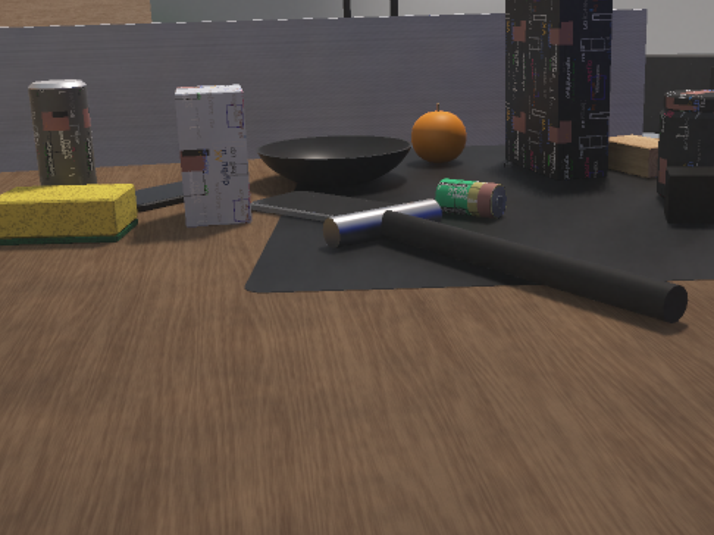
Depth estimate for the battery at pixel (472,199), please.
90.9 cm

Quick one: depth of the spot at (536,130)?
112.5 cm

What distance separates the cube at pixel (692,194) from the camera?
85.9 cm

Which is farther from the spot the photo was taken from, the box at pixel (213,155) or the spot at (438,137)?
the spot at (438,137)

